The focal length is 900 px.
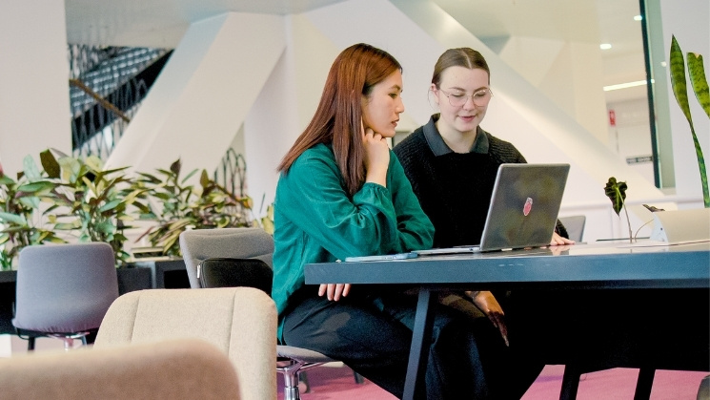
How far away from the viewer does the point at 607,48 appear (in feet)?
33.0

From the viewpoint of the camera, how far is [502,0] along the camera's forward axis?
25.6ft

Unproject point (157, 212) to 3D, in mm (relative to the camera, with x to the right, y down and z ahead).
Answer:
(-1530, 96, 6969)

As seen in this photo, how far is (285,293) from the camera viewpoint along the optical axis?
7.28 ft

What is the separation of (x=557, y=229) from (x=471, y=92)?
1.77ft

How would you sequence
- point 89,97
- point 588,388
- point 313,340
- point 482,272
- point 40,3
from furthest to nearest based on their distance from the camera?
point 89,97, point 40,3, point 588,388, point 313,340, point 482,272

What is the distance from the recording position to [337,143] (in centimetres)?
228

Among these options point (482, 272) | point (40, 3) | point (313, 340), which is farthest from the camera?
point (40, 3)

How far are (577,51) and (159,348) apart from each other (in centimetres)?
920

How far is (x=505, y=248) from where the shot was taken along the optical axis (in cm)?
204

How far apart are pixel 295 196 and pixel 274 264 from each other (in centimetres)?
20

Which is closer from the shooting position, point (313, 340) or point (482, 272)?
point (482, 272)

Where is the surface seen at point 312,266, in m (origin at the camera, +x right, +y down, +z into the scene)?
(-0.09, 0.14, 1.86)

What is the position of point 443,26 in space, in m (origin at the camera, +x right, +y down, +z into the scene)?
(0.70, -1.36, 7.06)

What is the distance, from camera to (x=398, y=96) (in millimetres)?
2402

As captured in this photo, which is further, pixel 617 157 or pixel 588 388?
pixel 617 157

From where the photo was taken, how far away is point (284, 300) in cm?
222

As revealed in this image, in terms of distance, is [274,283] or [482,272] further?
[274,283]

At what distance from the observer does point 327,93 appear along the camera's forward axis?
7.64 feet

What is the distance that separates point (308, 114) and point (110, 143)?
380 cm

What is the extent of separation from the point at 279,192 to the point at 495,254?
681 mm

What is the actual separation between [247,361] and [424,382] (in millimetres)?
933

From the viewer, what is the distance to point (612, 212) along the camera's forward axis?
19.7 feet
